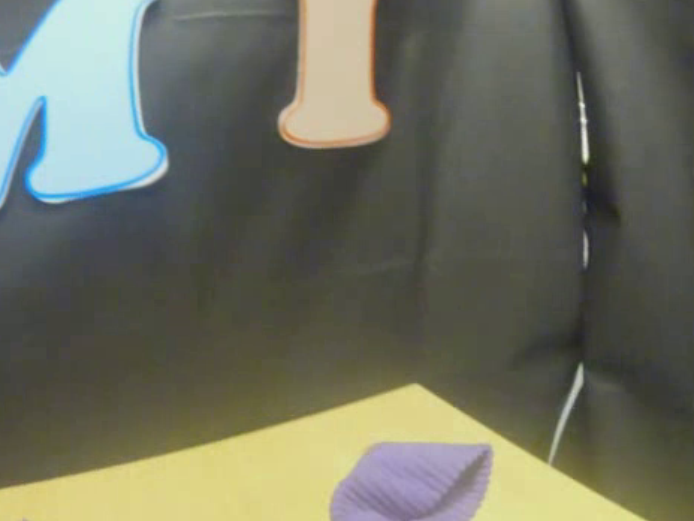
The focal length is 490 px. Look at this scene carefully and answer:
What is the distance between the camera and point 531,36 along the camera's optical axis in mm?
579

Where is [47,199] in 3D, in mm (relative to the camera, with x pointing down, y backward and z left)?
(-82, -415, 302)

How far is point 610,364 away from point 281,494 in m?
0.509

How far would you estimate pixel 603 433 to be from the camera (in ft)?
2.035

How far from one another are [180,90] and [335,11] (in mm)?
211

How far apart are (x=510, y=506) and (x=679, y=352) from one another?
360mm

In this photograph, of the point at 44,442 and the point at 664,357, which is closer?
the point at 44,442

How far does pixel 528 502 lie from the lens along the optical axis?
38.6 centimetres

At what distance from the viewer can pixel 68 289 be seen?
44.4 centimetres

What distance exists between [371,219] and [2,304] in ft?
1.468

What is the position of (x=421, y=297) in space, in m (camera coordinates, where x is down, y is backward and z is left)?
(0.056, -0.647, -0.101)

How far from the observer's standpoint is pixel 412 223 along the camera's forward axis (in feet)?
2.041

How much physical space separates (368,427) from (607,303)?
39.4cm

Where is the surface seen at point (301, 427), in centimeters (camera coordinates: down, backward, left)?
(23.5, -56.6, 6.0)

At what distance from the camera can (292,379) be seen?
58.6cm

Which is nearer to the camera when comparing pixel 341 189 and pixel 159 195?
pixel 159 195

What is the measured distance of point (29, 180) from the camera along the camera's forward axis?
404mm

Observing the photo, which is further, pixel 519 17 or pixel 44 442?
pixel 519 17

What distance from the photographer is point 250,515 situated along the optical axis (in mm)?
395

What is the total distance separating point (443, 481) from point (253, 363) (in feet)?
1.443

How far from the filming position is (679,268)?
20.69 inches
